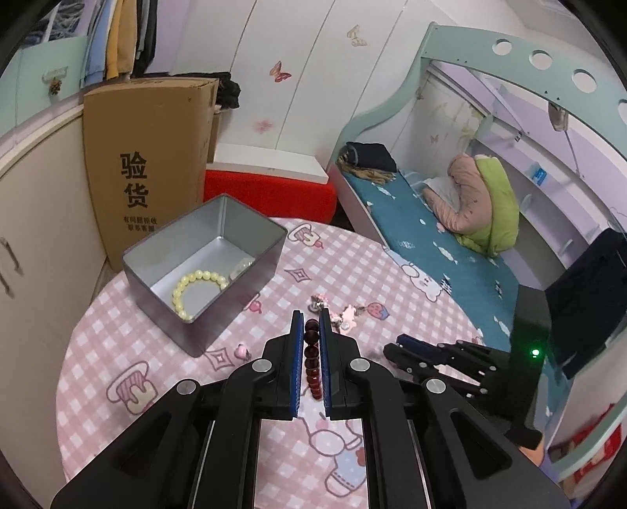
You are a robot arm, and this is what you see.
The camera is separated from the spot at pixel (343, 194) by 138 centimetres.
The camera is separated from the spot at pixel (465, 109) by 134 centimetres.
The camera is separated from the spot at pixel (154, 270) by 21 centimetres.
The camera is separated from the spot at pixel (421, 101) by 129 centimetres.
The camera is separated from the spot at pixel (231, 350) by 21 centimetres.
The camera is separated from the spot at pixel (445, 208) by 134 centimetres.
